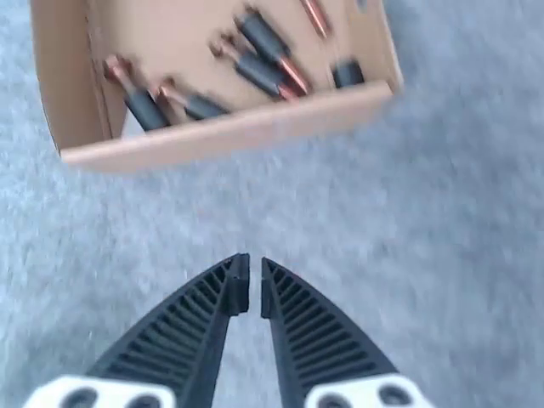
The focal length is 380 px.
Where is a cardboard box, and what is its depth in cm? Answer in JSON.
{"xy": [159, 33], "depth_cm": 28.2}
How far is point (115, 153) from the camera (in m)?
0.216
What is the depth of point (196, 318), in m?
0.101
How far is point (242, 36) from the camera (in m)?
0.277
